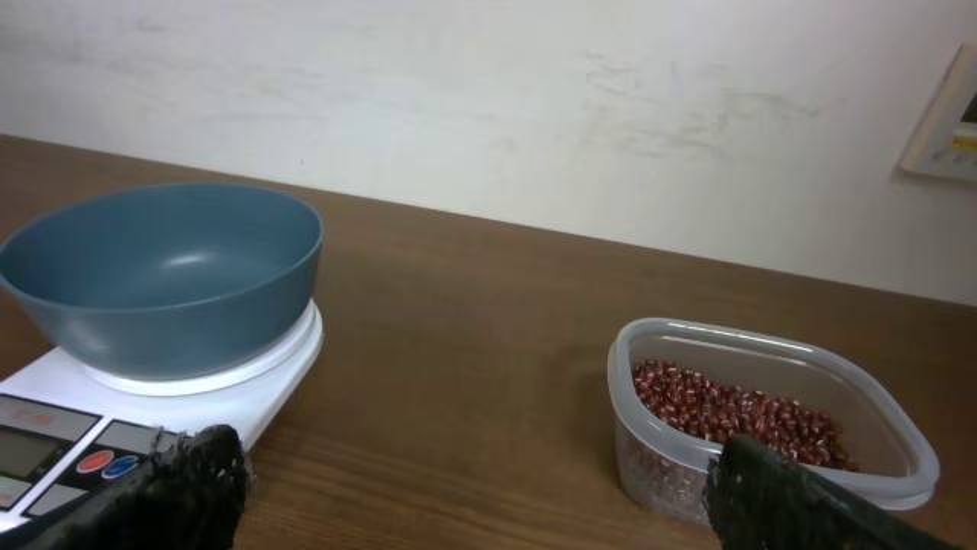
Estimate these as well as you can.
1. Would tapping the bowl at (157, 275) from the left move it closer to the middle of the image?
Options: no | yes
yes
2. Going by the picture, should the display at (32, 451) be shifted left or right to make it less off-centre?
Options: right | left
right
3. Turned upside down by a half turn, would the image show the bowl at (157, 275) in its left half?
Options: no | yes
no
